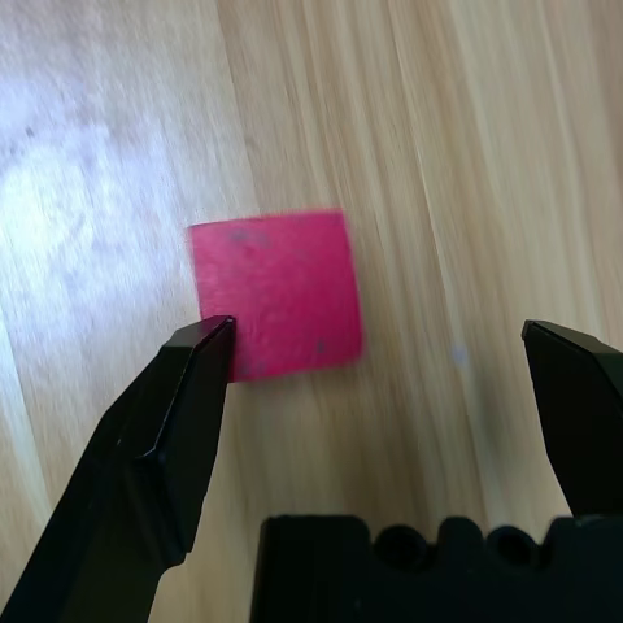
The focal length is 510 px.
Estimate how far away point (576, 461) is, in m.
0.102
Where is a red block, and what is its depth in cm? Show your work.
Pixel: (278, 273)
Edge pixels: (266, 216), (288, 372)
Size in the image = sqrt((288 - 266)^2 + (372 - 216)^2) = 158 px
Physical size ≈ 4.0 cm
Depth = focal length * physical size / size in the image = 510 * 4.0 / 158 = 12.9 cm
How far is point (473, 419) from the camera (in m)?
0.181
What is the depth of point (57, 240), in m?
0.154
